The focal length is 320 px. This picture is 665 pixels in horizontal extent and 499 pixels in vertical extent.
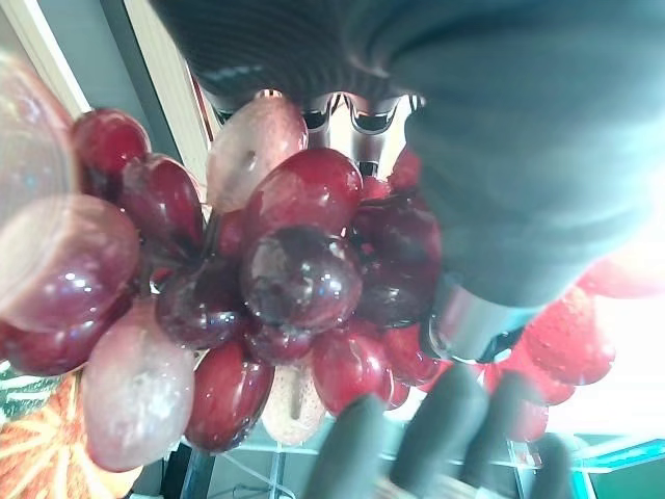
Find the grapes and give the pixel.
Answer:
[302,274]

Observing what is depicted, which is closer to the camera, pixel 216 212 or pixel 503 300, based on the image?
pixel 503 300

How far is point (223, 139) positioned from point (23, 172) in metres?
0.040

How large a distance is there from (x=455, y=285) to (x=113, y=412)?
70mm

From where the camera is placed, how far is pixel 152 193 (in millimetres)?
69

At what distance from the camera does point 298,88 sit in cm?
7.0

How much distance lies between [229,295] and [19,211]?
0.138 ft

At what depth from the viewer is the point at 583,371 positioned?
0.083 meters

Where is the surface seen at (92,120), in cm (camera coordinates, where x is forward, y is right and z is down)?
(7.4, -5.5, -3.4)

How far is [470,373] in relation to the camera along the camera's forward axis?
84mm

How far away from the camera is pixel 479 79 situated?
38mm

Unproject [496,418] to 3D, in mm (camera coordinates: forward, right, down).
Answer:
(89, 43, 40)

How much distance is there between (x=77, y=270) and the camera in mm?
64

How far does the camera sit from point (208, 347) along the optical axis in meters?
0.070

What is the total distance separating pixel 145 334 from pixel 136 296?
10 millimetres

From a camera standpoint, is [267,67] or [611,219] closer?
[611,219]

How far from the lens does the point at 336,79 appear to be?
6.5 centimetres
